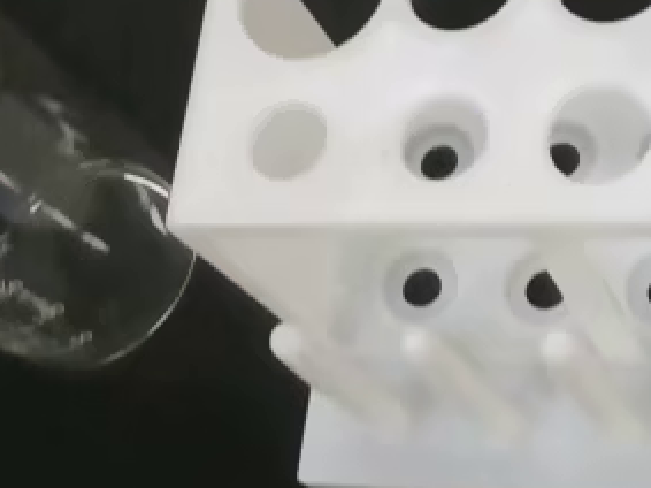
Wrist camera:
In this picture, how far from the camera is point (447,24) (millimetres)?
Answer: 365 mm or so.
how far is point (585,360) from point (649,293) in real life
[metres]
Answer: The distance is about 0.068 m.
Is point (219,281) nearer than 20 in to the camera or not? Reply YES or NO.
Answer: YES.
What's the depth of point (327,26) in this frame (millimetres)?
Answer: 377 mm from the camera.
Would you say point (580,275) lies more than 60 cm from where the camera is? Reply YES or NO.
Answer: NO.
